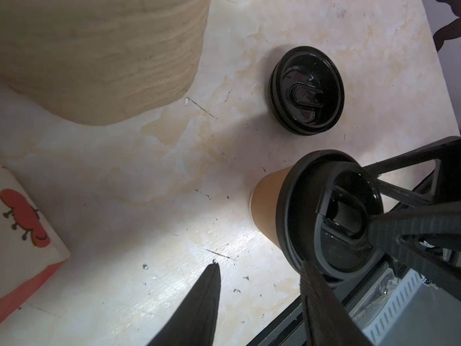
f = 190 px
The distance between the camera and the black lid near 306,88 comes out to 23.1 centimeters.
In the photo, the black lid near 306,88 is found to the right of the gripper.
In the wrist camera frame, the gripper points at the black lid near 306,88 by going up.
